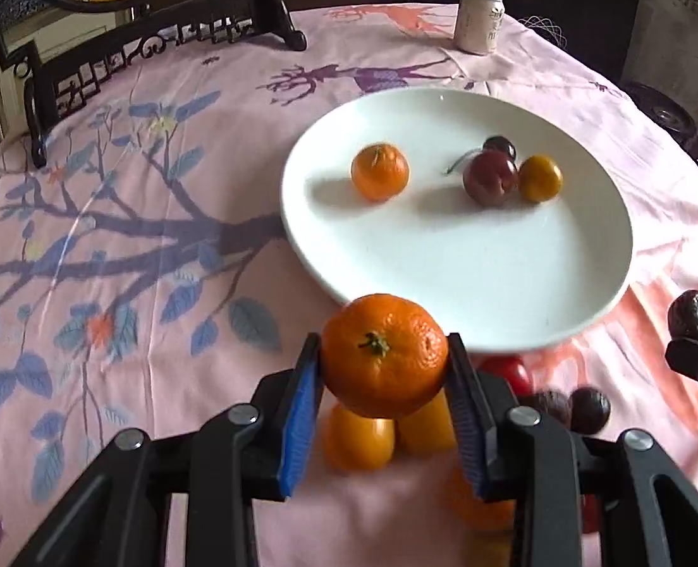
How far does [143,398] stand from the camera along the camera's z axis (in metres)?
0.196

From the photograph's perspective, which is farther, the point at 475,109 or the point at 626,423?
the point at 475,109

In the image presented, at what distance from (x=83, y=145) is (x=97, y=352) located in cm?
27.1

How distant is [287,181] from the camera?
0.246m

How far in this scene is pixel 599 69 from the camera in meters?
1.107

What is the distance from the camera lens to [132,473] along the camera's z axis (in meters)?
0.059

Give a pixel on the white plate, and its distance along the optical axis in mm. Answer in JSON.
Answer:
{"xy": [508, 297], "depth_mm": 227}

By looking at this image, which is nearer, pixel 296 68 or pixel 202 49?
pixel 296 68

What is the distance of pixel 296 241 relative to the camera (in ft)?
0.707

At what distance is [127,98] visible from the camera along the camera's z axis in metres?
0.387

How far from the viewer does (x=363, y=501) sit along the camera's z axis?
169 mm

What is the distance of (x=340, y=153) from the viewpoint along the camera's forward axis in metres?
0.290

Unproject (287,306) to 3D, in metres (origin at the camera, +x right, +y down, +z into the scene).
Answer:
(-0.037, 0.014, 0.232)

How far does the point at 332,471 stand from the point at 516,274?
0.538ft

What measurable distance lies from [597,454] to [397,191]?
0.220m

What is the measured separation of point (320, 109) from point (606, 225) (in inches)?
10.78

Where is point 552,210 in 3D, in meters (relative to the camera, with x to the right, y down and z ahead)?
(0.156, -0.054, 0.266)

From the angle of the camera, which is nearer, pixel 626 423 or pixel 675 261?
pixel 626 423
